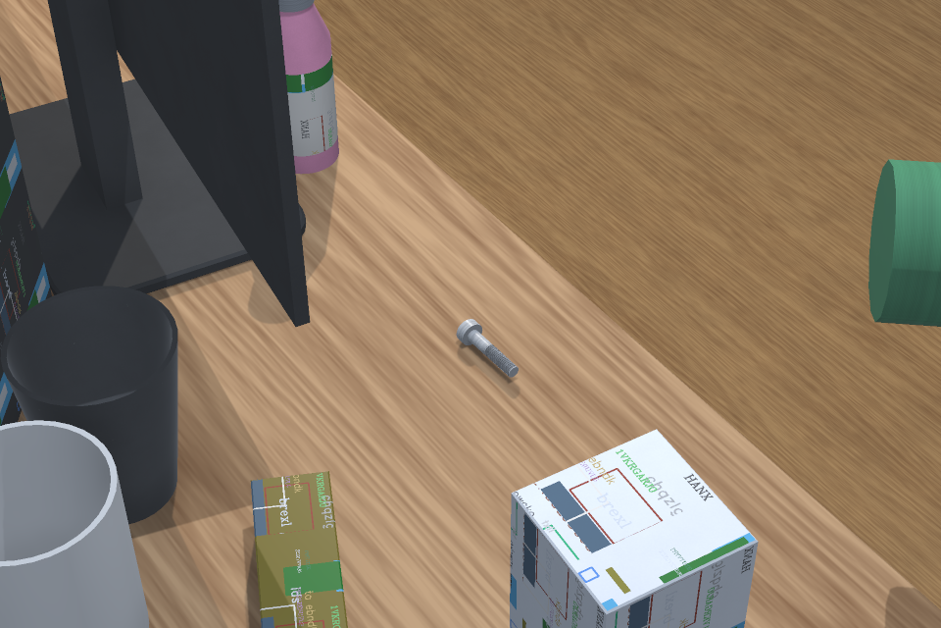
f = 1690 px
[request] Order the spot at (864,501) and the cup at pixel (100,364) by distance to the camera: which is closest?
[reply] The cup at pixel (100,364), I think.
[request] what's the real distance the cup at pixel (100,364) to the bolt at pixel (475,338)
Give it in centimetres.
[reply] approx 22.4 centimetres
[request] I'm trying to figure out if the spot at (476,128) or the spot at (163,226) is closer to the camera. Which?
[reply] The spot at (163,226) is in front.
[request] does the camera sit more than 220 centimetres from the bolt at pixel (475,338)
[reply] nope
